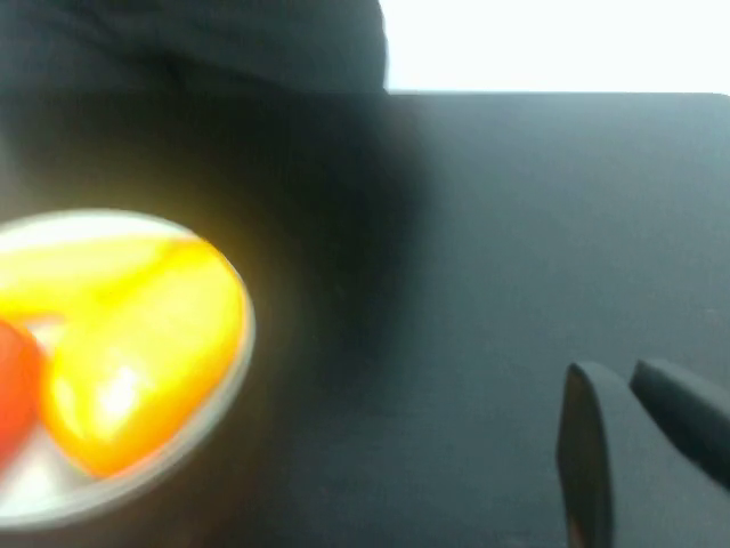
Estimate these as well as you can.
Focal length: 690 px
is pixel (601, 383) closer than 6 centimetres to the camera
No
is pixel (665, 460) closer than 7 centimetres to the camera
No
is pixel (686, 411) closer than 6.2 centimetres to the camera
No
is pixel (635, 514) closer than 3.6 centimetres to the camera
No
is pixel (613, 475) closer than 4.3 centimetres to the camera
No
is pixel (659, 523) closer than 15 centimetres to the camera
Yes
